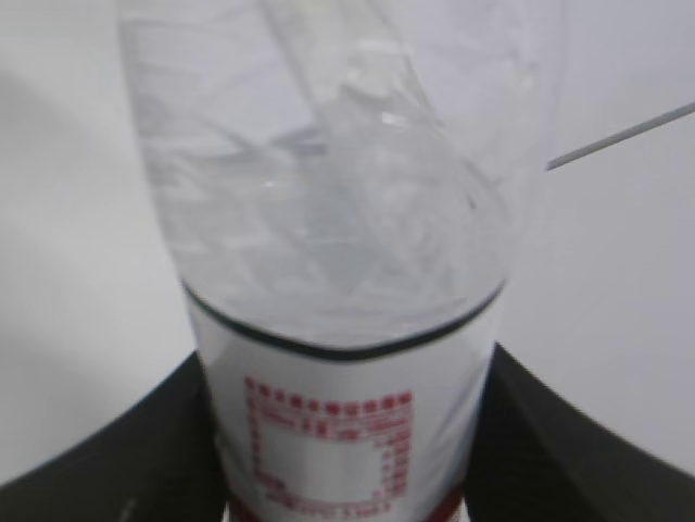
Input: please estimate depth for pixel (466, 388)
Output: ~9.9 cm
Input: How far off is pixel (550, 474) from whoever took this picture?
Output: ~6.5 cm
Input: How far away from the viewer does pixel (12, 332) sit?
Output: ~24.1 cm
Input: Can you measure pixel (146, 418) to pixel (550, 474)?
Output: ~5.6 cm
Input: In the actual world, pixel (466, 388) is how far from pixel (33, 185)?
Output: ~26.5 cm
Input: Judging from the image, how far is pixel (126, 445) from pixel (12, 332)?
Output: ~20.8 cm
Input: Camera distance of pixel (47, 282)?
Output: ~26.5 cm
